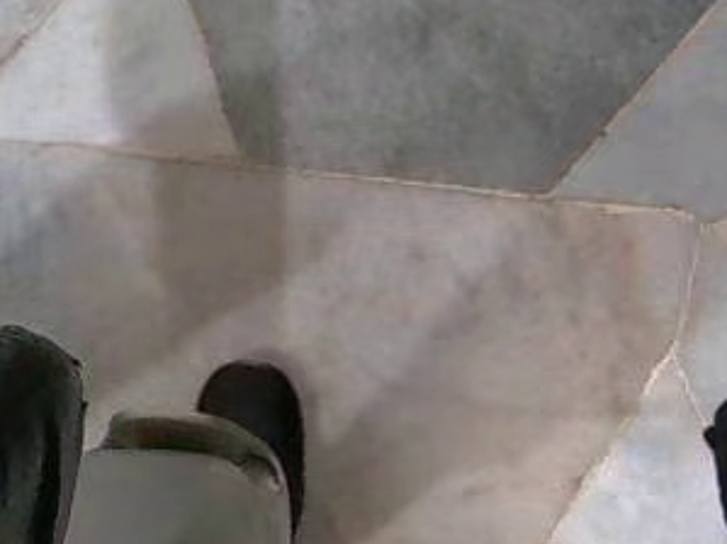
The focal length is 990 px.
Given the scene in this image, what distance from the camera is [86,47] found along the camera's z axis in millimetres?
620

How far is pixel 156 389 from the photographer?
0.617 meters

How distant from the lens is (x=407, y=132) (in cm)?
63.6

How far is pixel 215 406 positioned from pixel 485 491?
7.30 inches

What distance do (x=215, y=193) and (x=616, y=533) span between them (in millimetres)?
342

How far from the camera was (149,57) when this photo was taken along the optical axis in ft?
2.045

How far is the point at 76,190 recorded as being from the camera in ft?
2.022

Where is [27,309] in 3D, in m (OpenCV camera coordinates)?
(-0.212, 0.024, 0.611)

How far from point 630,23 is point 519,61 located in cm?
7.6

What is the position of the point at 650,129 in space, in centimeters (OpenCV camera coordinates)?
(18.3, -9.0, 65.2)

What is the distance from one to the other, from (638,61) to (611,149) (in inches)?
2.27

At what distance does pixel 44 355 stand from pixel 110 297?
1.765ft

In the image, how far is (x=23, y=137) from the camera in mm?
614

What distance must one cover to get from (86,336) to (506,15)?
1.097ft

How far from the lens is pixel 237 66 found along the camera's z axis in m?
0.628

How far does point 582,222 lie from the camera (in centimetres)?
64.6

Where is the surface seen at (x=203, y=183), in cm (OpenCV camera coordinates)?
(-10.2, -5.5, 62.4)

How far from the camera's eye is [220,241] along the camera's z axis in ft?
2.046
